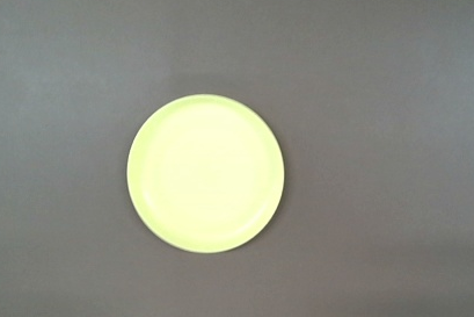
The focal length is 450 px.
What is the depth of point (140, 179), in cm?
54.0
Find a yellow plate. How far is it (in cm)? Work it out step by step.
Location: (205, 168)
Endpoints: (205, 94), (205, 252)
Span in pixels = 252 - 94 = 158 px
Physical span: about 18.9 cm
Depth = focal length * physical span / span in pixels = 450 * 18.9 / 158 = 53.8 cm
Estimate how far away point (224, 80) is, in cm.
52.8
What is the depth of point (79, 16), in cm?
51.8
